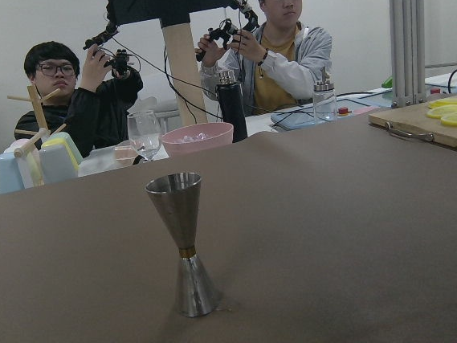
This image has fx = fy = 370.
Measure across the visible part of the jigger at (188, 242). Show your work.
Physical size ≈ 12.4 cm
Opposite edges: (171, 174), (207, 313)
Size in the image = √((207 − 171)² + (313 − 174)²) = 144 px
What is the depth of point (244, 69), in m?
1.74
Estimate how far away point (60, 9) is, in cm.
237.8
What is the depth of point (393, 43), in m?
0.80
